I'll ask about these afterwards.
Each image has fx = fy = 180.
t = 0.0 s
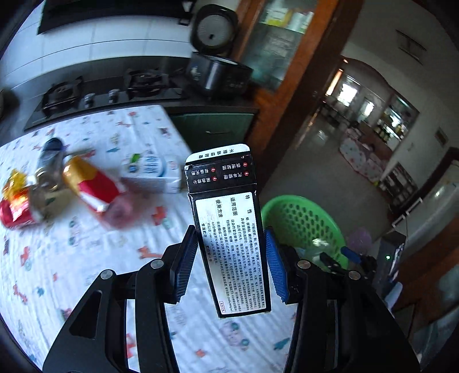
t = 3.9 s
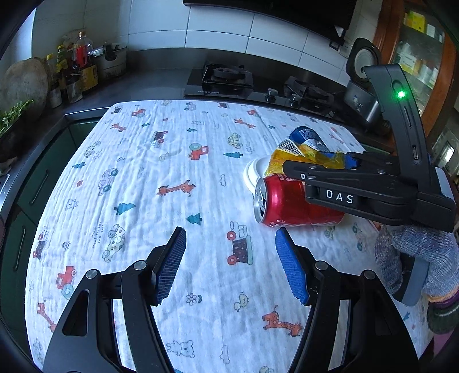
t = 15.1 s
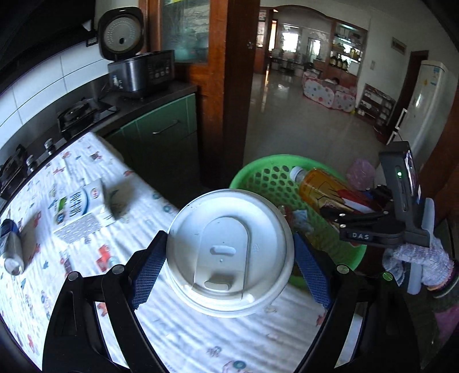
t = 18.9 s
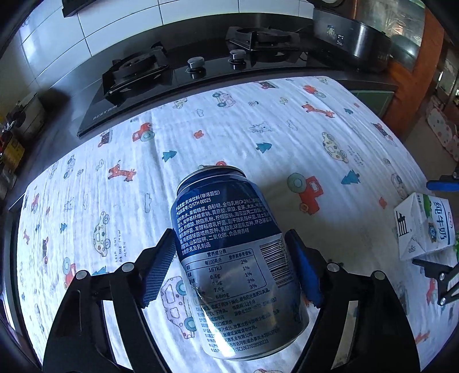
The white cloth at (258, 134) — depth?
The depth is 201 mm.

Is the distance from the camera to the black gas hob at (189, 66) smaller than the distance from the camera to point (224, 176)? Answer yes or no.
no

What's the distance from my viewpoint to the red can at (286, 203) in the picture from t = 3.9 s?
The camera is 174 mm from the red can at (286, 203) in the picture from t = 3.9 s.

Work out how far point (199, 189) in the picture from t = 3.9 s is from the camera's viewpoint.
Looks like 238 mm.

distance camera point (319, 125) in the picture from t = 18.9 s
It's about 207 mm away.

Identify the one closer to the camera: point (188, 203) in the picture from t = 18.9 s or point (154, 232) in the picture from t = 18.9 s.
Point (188, 203) in the picture from t = 18.9 s.

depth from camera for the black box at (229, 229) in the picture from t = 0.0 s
Roughly 110 mm.

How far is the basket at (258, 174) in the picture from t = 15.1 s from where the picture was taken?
It's 354 mm away.

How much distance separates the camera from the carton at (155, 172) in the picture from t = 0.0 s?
Looks like 280 mm.

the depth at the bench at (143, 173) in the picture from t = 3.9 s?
Somewhere near 241 mm.

